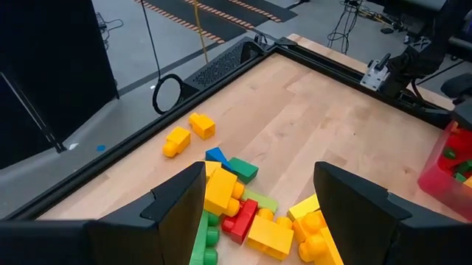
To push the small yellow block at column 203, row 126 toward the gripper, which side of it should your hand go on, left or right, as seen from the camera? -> left
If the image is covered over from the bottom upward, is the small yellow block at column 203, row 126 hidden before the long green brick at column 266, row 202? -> no
